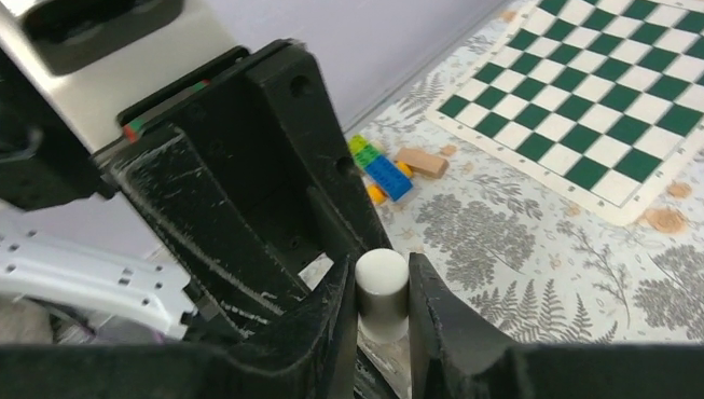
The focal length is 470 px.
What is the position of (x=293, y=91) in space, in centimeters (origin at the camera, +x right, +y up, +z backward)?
(-1.9, 3.6, -15.6)

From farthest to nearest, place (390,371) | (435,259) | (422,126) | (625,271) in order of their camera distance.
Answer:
(422,126), (435,259), (625,271), (390,371)

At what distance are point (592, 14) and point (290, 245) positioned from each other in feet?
2.100

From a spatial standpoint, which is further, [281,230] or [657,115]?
[657,115]

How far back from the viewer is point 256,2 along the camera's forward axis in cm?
65.0

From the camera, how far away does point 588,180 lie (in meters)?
0.504

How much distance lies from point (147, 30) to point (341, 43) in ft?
2.078

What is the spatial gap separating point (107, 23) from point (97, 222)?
67.5 centimetres

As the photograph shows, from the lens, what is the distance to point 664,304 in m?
0.402

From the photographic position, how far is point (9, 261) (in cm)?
40.6

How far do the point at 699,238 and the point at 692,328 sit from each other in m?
0.090

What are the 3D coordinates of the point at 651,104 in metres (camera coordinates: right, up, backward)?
(0.352, 0.112, -0.521)

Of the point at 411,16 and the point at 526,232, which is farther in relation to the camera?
the point at 411,16

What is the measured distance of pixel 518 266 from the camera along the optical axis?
489mm

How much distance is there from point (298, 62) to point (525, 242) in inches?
16.39

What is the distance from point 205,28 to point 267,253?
0.246 feet

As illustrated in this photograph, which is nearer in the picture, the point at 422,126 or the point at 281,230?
the point at 281,230

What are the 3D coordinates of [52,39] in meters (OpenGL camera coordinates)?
(-0.070, 0.037, -0.114)

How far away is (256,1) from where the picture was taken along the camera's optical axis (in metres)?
0.648

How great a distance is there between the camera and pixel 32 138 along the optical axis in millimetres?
230

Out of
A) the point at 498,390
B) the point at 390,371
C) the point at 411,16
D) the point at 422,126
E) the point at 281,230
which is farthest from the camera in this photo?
the point at 411,16

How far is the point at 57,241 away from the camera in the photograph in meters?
0.432

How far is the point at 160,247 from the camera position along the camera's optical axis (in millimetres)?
788
